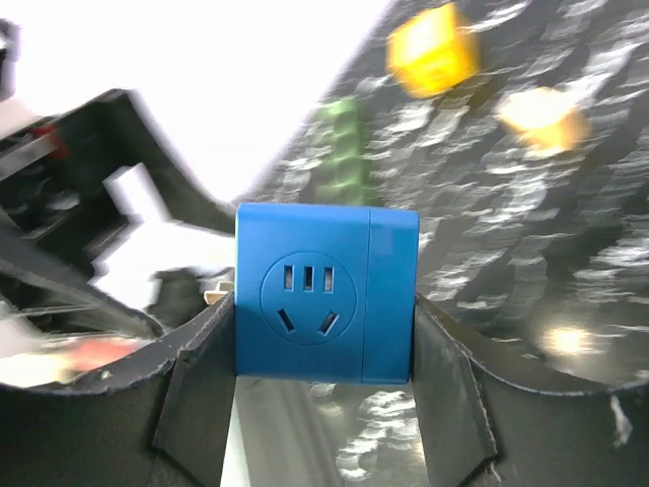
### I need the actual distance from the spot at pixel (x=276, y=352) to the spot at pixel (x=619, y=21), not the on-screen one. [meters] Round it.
~0.42 m

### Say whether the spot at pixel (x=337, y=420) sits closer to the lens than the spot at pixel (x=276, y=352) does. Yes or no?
No.

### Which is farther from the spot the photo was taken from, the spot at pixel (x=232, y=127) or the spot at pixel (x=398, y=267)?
The spot at pixel (x=232, y=127), by depth.

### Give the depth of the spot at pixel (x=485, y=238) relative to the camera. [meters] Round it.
I'd estimate 0.37 m.

